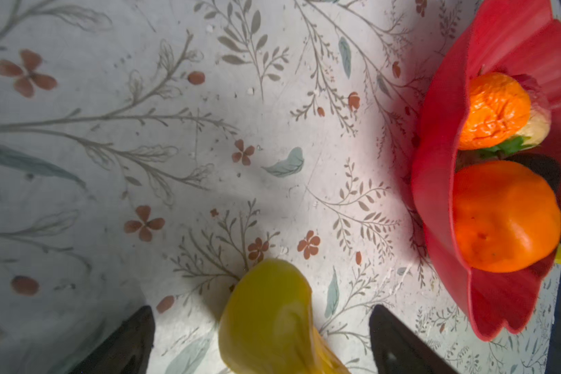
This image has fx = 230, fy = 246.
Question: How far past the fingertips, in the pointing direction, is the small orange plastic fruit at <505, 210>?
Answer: In the pointing direction, the distance still to close between the jaws and the small orange plastic fruit at <505, 210> is 6.6 centimeters.

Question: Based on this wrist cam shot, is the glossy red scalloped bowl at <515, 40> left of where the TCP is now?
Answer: no

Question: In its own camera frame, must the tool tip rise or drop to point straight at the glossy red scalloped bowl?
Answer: In the camera picture, the jaws need to travel toward the glossy red scalloped bowl by going up.

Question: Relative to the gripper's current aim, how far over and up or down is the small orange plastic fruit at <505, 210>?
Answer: Lining up the fingers on the small orange plastic fruit at <505, 210> means moving them 16.3 centimeters right and 0.6 centimeters up.

